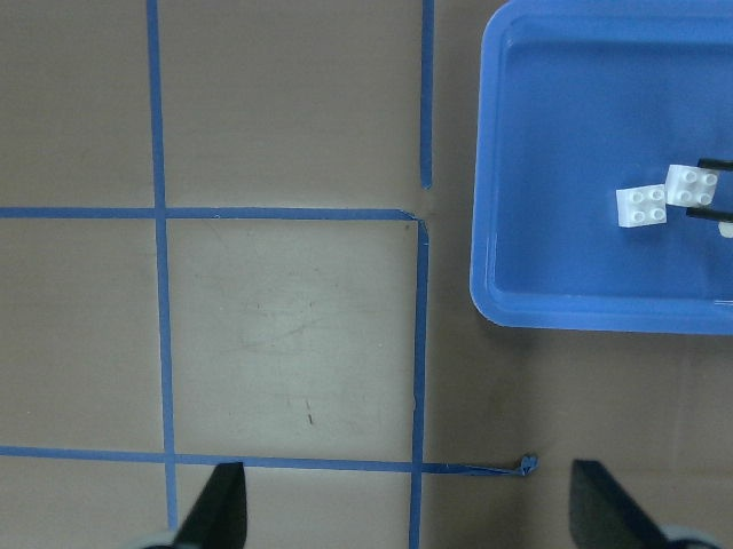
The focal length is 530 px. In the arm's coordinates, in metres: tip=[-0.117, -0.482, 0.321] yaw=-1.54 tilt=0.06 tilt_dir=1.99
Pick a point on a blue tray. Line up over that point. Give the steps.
Blue tray: at (604, 92)
Where the gripper would land: (404, 292)
Error right in the picture ≈ 0.170 m
Error up in the picture ≈ 0.174 m
Picture right, in the arm's axes = (cos(yaw), sin(yaw)) = (cos(-1.54), sin(-1.54)) = (0.031, -1.000)
Picture up, in the arm's axes = (-sin(yaw), cos(yaw)) = (1.000, 0.031)
Move = error right * picture right + error up * picture up = 0.170 * (0.031, -1.000) + 0.174 * (1.000, 0.031) = (0.179, -0.165) m
Target = tip + move = (-0.117, -0.482) + (0.179, -0.165) = (0.062, -0.647) m
Distance to move = sqrt(0.179^2 + (-0.165)^2) = 0.243 m
Already lined up (within 0.02 m)? 0.243 >= 0.02, so no
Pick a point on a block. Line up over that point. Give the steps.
Block: at (643, 206)
Where the gripper would land: (404, 292)
Error right in the picture ≈ 0.199 m
Error up in the picture ≈ 0.077 m
Picture right, in the arm's axes = (cos(yaw), sin(yaw)) = (cos(-1.54), sin(-1.54)) = (0.031, -1.000)
Picture up, in the arm's axes = (-sin(yaw), cos(yaw)) = (1.000, 0.031)
Move = error right * picture right + error up * picture up = 0.199 * (0.031, -1.000) + 0.077 * (1.000, 0.031) = (0.083, -0.197) m
Target = tip + move = (-0.117, -0.482) + (0.083, -0.197) = (-0.034, -0.679) m
Distance to move = sqrt(0.083^2 + (-0.197)^2) = 0.214 m
Already lined up (within 0.02 m)? 0.214 >= 0.02, so no
